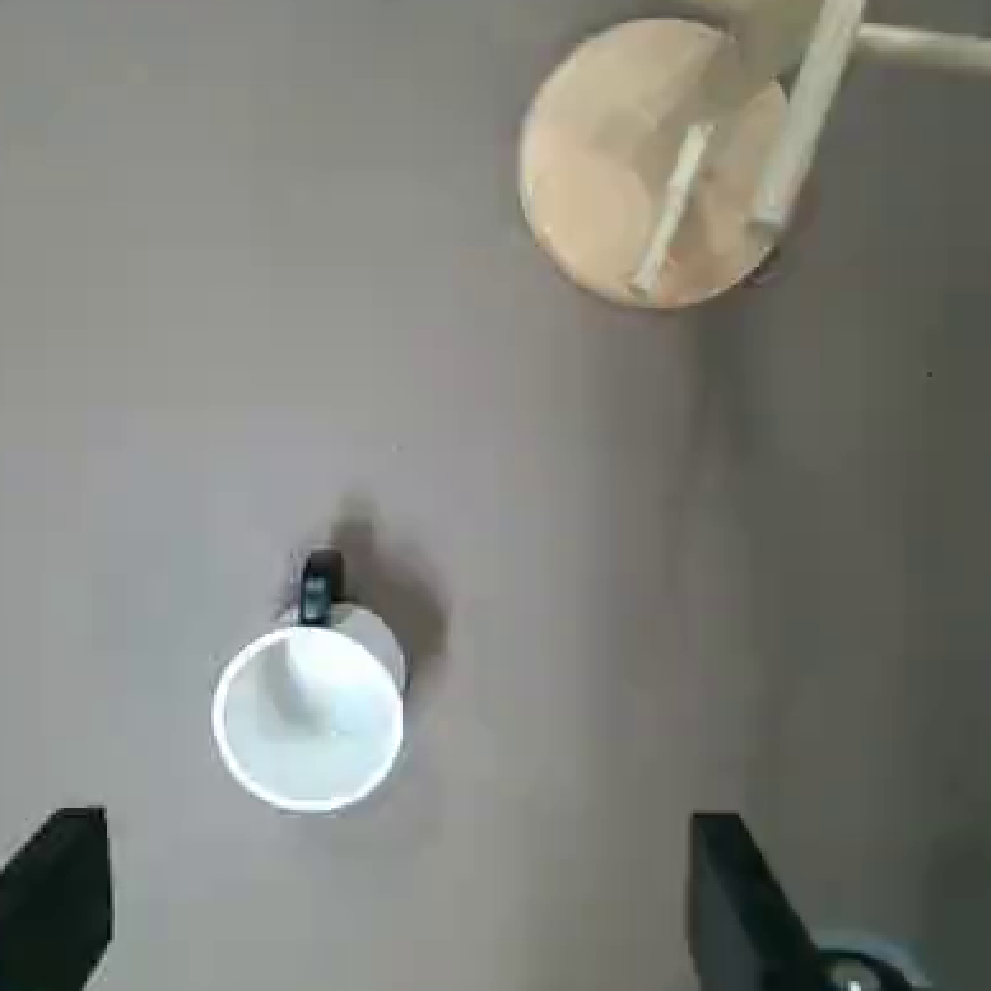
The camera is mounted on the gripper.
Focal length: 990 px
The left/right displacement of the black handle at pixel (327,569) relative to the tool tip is 0.07 m to the left.
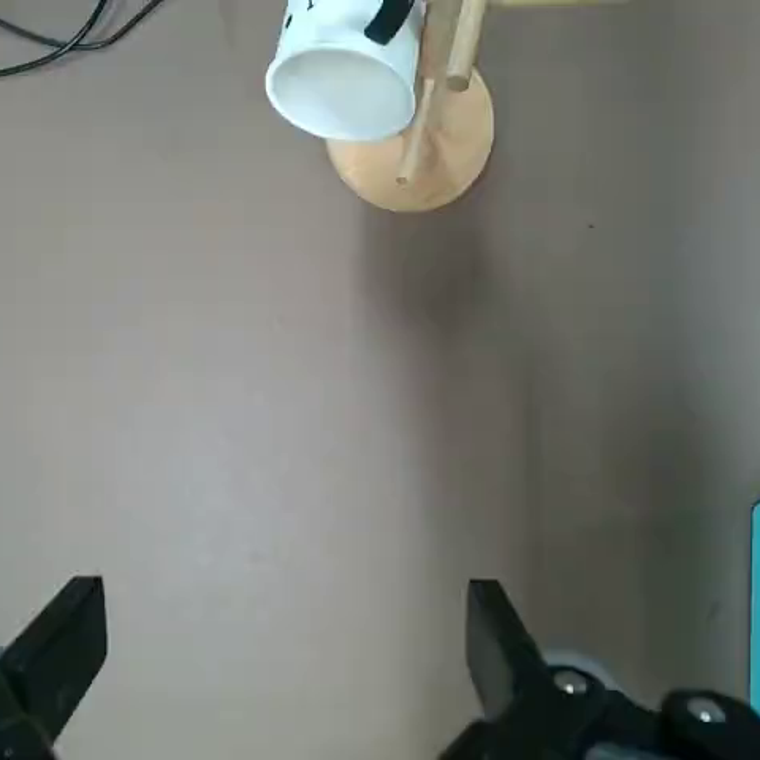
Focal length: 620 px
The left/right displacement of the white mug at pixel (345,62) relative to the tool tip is 0.02 m to the right.
